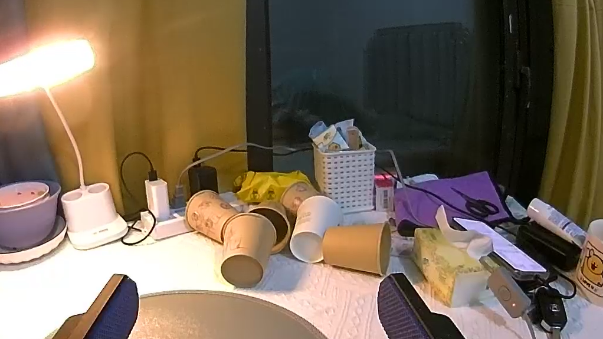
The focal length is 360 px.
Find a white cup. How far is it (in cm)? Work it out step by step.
Position in the image: (320, 211)
Endpoints: (298, 259), (328, 197)
Size in pixels = sqrt((328 - 298)^2 + (259 - 197)^2) = 69 px
Real size: about 9.9 cm
Distance from the camera = focal length * real size / size in pixels = 360 * 9.9 / 69 = 51.7 cm
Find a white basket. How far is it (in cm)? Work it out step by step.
Position in the image: (346, 171)
Endpoints: (316, 180), (373, 178)
Size in pixels = sqrt((373 - 316)^2 + (180 - 178)^2) = 57 px
Real size: about 10.2 cm
Distance from the camera = focal length * real size / size in pixels = 360 * 10.2 / 57 = 64.4 cm
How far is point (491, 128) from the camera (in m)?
0.994
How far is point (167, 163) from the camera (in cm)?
62.9
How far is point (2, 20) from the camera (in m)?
0.442
